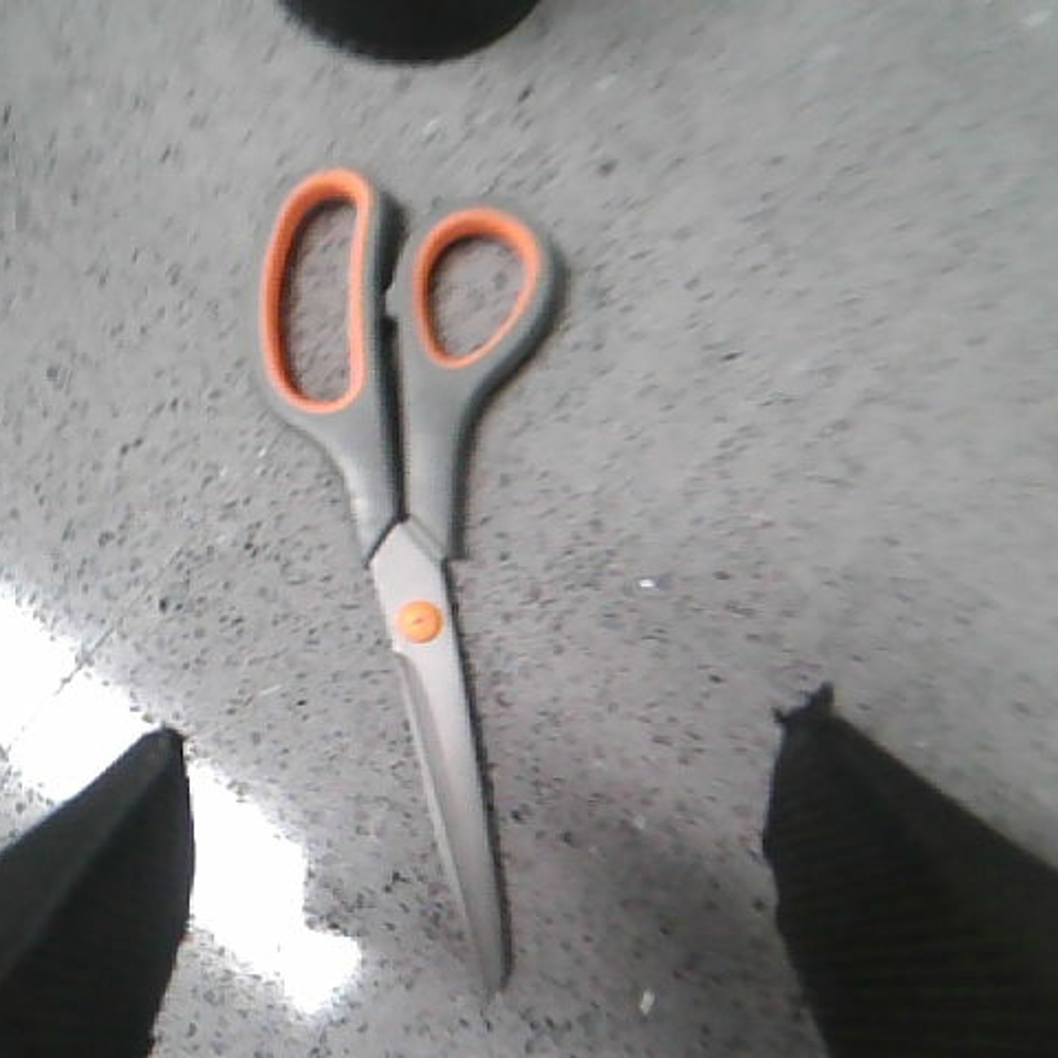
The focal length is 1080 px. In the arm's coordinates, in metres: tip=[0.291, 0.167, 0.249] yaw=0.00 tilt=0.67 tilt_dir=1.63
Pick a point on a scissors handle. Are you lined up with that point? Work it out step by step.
Scissors handle: at (446, 391)
Where the gripper would land if lowered straight down: (521, 828)
Offset right in the image ≈ -0.014 m
Offset up in the image ≈ 0.101 m
Image right, in the arm's axes = (cos(yaw), sin(yaw)) = (cos(0.00), sin(0.00)) = (1.000, 0.000)
Image up, in the arm's axes = (-sin(yaw), cos(yaw)) = (0.000, 1.000)
Move = offset right × image right + offset up × image up = -0.014 × (1.000, 0.000) + 0.101 × (0.000, 1.000) = (-0.014, 0.101) m
Target = tip + move = (0.291, 0.167) + (-0.014, 0.101) = (0.277, 0.268) m
Length of the move = √((-0.014)² + 0.101²) = 0.102 m
Lined up (within 0.02 m)? 0.102 ≥ 0.02, so no
